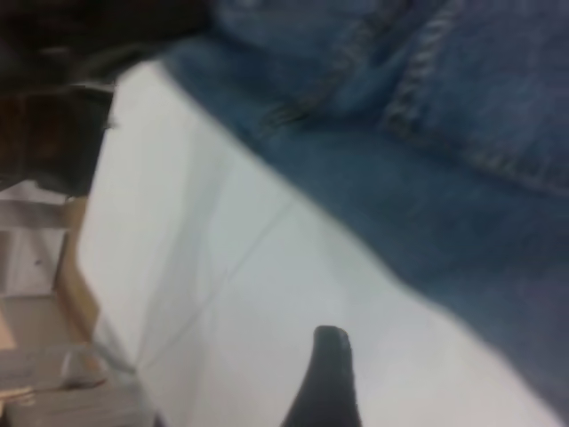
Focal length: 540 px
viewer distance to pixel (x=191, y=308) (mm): 491
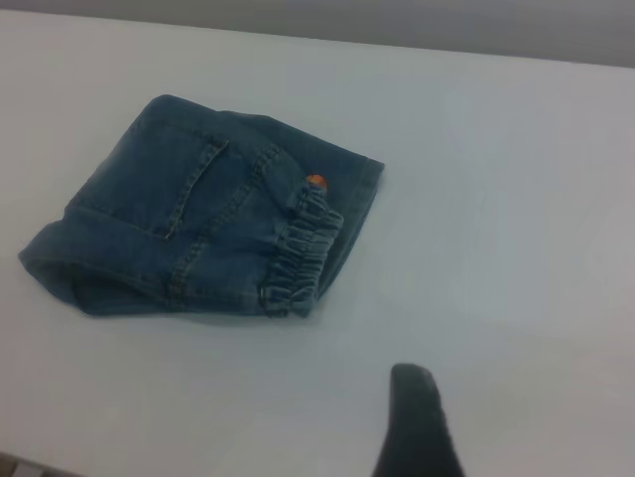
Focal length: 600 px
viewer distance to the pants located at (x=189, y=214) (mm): 555
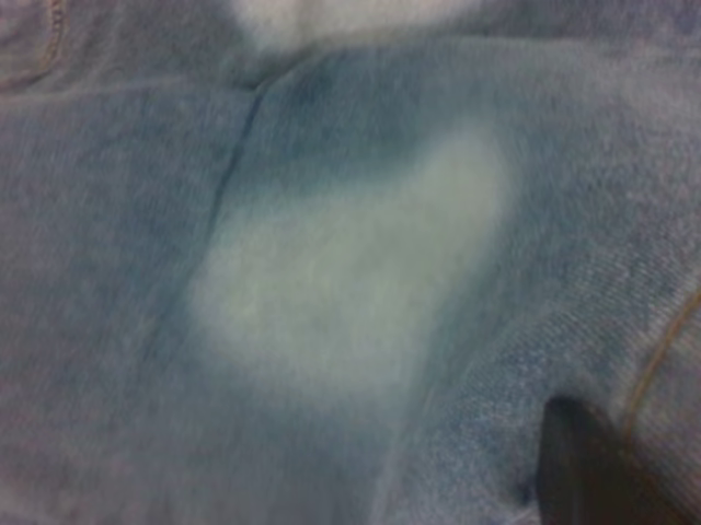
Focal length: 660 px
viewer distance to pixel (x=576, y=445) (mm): 105
